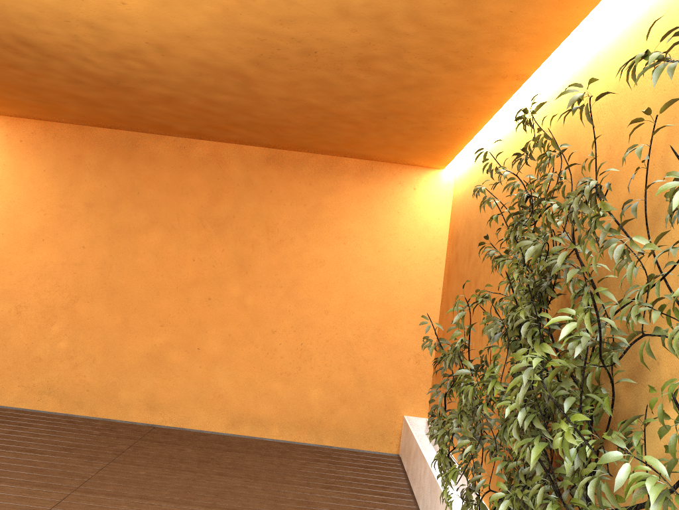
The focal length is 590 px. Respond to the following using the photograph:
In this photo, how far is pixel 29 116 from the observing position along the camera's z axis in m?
6.11

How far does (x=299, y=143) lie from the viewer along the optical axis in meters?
5.85

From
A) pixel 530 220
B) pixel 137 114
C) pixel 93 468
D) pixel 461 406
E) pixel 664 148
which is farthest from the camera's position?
pixel 137 114

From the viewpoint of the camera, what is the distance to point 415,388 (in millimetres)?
6104

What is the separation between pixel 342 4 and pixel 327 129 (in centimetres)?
236

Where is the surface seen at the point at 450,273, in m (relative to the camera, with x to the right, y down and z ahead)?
(1.10, 0.19, 5.80)

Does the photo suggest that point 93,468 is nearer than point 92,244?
Yes

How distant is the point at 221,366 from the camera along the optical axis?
20.0 ft

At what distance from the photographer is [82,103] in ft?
17.5

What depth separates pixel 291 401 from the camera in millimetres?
6092

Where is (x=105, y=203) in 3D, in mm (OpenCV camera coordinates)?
(-2465, -541, 6185)

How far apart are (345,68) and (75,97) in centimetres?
276

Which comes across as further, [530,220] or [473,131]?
[473,131]

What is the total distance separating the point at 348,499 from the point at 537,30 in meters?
3.57

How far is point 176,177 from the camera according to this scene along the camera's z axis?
6.20 m

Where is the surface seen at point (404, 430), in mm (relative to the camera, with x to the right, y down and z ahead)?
(653, 1754, 5881)

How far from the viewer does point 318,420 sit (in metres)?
6.08

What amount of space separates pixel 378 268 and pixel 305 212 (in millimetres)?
970

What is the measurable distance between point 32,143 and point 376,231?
3759 mm

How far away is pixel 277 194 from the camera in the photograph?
6.20m

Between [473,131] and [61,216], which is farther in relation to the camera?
[61,216]

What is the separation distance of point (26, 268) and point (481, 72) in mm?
5051

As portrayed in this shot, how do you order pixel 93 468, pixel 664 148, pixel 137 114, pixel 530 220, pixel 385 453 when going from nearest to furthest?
pixel 664 148 < pixel 530 220 < pixel 93 468 < pixel 137 114 < pixel 385 453
